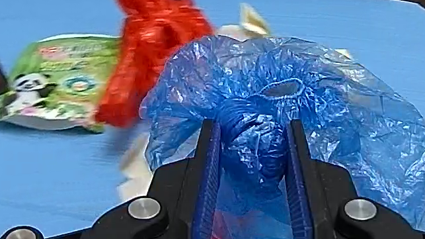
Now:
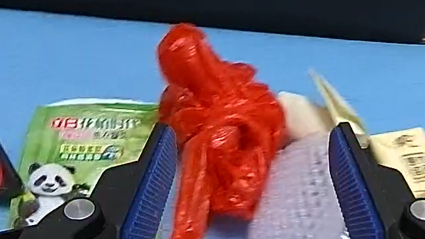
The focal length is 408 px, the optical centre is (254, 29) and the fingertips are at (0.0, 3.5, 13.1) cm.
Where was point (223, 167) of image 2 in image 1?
[148, 55]
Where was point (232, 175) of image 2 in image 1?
[154, 61]
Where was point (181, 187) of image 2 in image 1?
[115, 69]
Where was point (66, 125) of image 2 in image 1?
[49, 51]
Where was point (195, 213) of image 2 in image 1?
[122, 84]
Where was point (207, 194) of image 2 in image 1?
[133, 72]
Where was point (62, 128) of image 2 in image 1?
[45, 53]
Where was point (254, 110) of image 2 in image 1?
[179, 18]
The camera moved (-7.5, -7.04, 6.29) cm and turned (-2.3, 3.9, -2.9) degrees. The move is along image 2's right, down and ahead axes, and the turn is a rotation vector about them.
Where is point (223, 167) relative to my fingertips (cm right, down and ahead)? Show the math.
Match in image 1: (148, 55)
Lens distortion: small
Corrected for the turn = (148, 55) rotated by (2.3, -3.9, 2.9) degrees = (117, 33)
Disparity in y = 33 - 167 = -134 px
Pixels from centre = 33 - 29 = 4 px
Depth = (focal length * move down - pixels from centre * move ahead) / disparity = (408 * (-7.04) - 4 * 6.29) / (-134) = (-2872.32 - 25.16) / (-134) = -2897.48 / (-134) = 21.6 cm
Right of the camera ≈ -1.7 cm
Down from the camera ≈ 7.6 cm
Offset = (right, down, depth) - fingertips = (-1.7, 7.6, 21.6) - (0.0, 3.5, 13.1) = (-1.7, 4.1, 8.5) cm
Is that point where the fingertips would close? no
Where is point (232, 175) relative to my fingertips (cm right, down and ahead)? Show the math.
Match in image 1: (154, 61)
Lens distortion: small
Corrected for the turn = (154, 61) rotated by (2.3, -3.9, 2.9) degrees = (123, 39)
Disparity in y = 39 - 175 = -136 px
Pixels from centre = 39 - 29 = 10 px
Depth = (focal length * move down - pixels from centre * move ahead) / disparity = (408 * (-7.04) - 10 * 6.29) / (-136) = (-2872.32 - 62.9) / (-136) = -2935.22 / (-136) = 21.6 cm
Right of the camera ≈ -1.2 cm
Down from the camera ≈ 8.0 cm
Offset = (right, down, depth) - fingertips = (-1.2, 8.0, 21.6) - (0.0, 3.5, 13.1) = (-1.2, 4.5, 8.5) cm
Is that point where the fingertips would close? no
